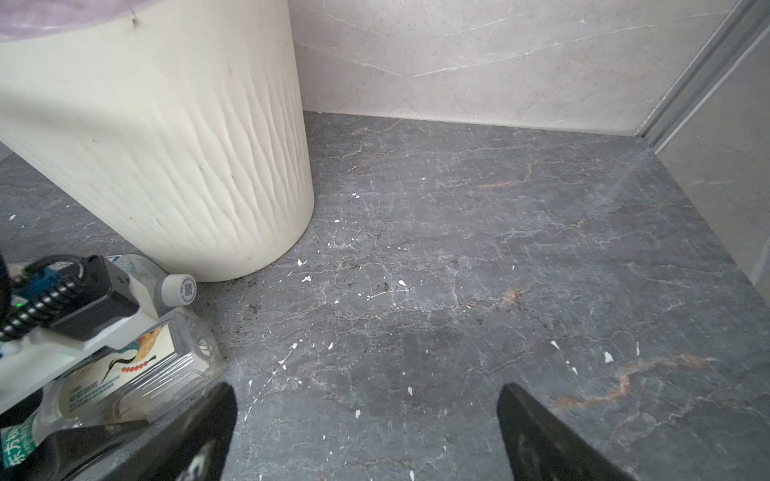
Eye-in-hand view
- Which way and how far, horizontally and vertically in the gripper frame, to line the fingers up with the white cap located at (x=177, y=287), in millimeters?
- left by 182 mm, down by 70 mm
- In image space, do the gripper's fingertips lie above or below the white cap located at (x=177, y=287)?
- below
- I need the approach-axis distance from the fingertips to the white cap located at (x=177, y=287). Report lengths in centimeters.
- 15.5 cm
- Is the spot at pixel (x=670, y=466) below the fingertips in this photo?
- yes
